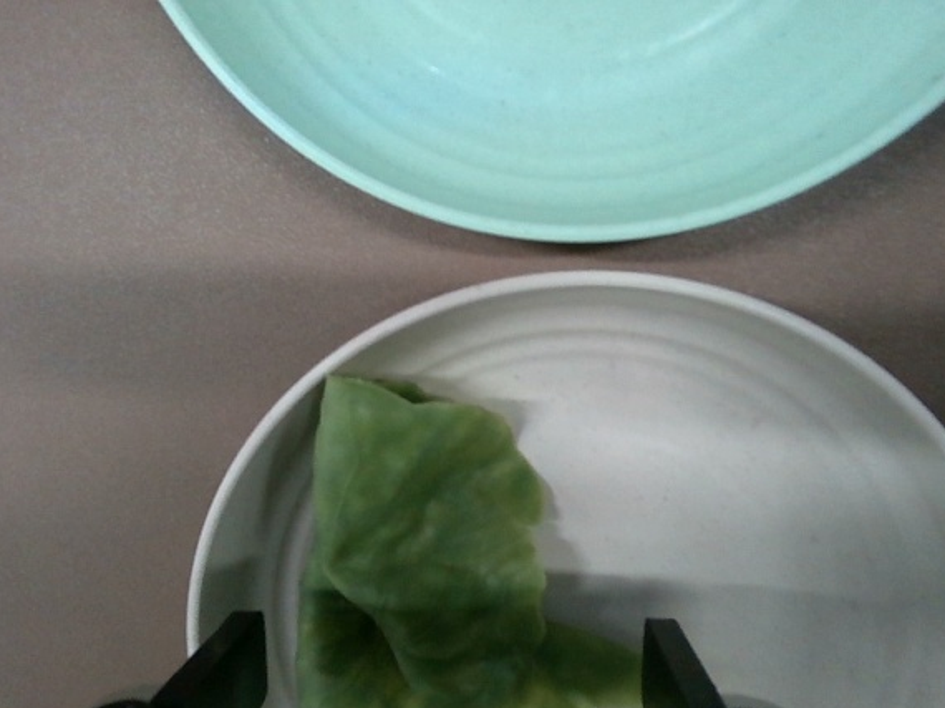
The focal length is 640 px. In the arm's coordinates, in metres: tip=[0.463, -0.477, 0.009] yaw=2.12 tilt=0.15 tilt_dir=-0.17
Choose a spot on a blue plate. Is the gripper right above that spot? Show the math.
Blue plate: at (551, 120)
Going straight down, the gripper lands at: (455, 648)
Error right in the picture ≈ 0.025 m
Error up in the picture ≈ 0.127 m
Picture right, in the arm's axes = (cos(yaw), sin(yaw)) = (cos(2.12), sin(2.12)) = (-0.522, 0.853)
Picture up, in the arm's axes = (-sin(yaw), cos(yaw)) = (-0.853, -0.522)
Move = error right × picture right + error up × picture up = 0.025 × (-0.522, 0.853) + 0.127 × (-0.853, -0.522) = (-0.121, -0.045) m
New position = tip + move = (0.463, -0.477) + (-0.121, -0.045) = (0.342, -0.522) m
Length of the move = √((-0.121)² + (-0.045)²) = 0.129 m
Lined up (within 0.02 m)? 0.129 ≥ 0.02, so no
